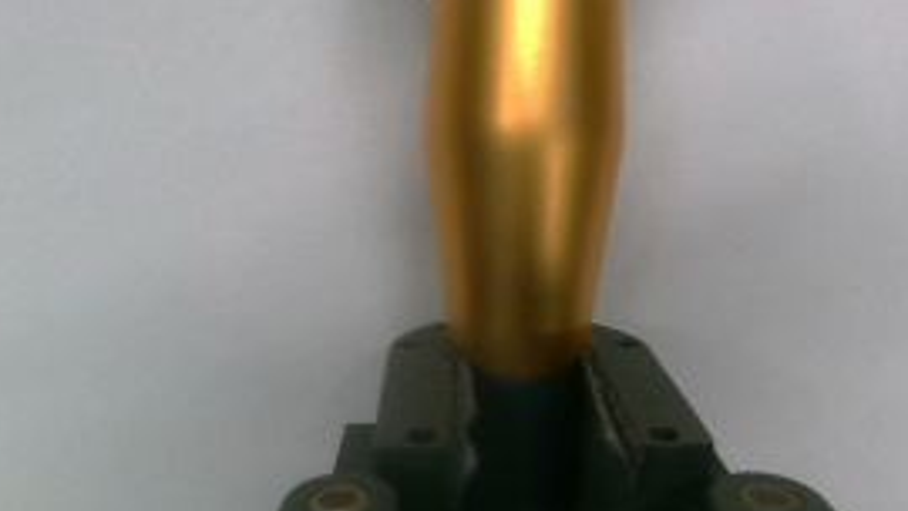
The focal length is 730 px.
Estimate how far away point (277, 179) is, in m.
0.107
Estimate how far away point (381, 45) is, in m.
0.107
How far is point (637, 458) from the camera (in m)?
0.068
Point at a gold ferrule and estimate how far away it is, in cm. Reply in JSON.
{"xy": [526, 48], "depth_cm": 7.1}
